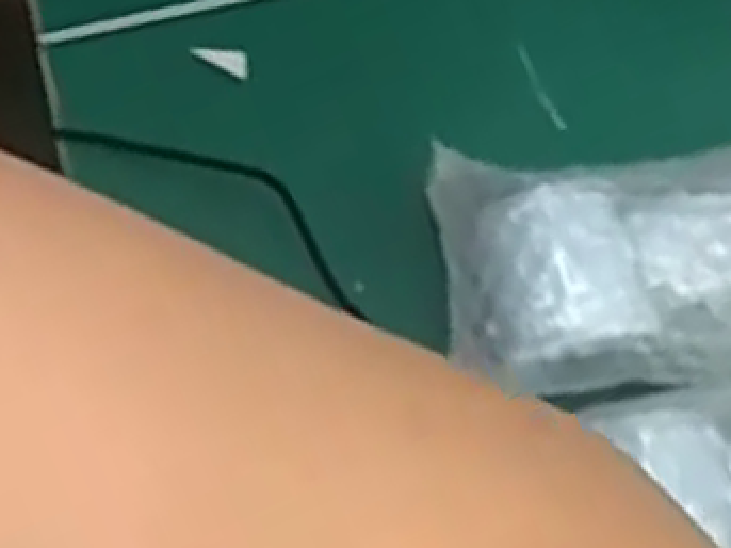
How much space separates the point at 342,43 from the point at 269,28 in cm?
3.0

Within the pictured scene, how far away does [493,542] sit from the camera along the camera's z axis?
0.672 ft

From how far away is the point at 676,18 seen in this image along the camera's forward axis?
0.615m

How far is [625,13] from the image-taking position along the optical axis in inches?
24.17

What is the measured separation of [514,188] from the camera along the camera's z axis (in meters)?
0.508

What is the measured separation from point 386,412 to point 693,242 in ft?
1.012

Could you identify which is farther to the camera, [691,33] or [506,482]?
[691,33]

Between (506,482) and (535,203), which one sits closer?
(506,482)

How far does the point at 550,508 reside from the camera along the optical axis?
215 millimetres

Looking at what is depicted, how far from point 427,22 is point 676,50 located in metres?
0.108

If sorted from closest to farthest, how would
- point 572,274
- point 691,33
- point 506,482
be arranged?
point 506,482, point 572,274, point 691,33

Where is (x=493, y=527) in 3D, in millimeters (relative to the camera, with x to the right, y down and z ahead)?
(18, 36, 206)

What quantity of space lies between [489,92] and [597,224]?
0.153 m

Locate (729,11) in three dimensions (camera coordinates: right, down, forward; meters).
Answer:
(0.153, -0.110, 0.611)

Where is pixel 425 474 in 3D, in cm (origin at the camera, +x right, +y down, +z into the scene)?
(0.8, 2.8, 20.4)

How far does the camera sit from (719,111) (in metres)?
0.641

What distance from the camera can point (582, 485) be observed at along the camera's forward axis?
22.2 cm

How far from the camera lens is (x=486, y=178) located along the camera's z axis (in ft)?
1.691

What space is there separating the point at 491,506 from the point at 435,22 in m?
0.424

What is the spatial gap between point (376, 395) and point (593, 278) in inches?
11.60

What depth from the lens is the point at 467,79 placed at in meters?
0.630

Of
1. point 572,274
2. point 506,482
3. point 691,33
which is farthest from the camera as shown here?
point 691,33
